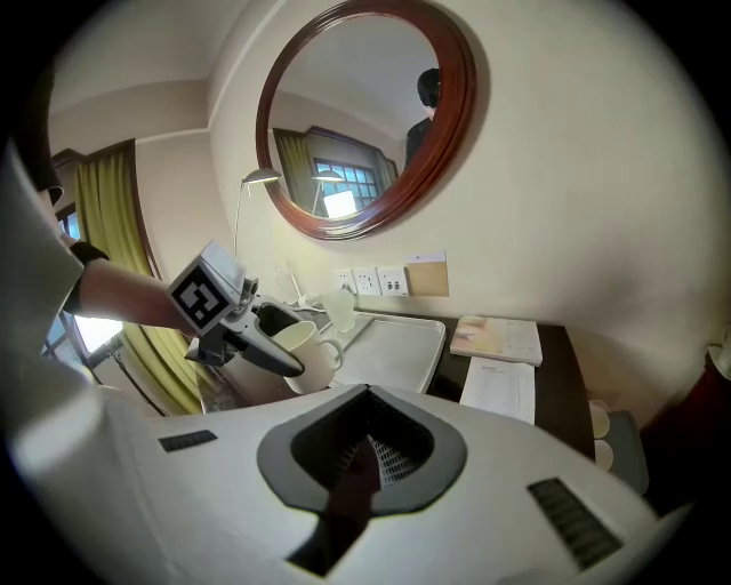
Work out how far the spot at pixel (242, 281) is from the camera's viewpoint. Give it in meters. 0.18
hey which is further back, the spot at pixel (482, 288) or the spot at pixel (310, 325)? spot at pixel (482, 288)
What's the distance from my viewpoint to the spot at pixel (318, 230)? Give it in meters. 0.53
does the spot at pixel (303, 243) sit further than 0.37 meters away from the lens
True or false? true
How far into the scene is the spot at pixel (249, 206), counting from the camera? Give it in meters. 0.77
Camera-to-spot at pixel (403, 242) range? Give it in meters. 0.42
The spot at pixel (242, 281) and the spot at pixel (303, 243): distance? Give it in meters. 0.51
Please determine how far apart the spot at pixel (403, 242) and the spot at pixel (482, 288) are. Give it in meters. 0.22
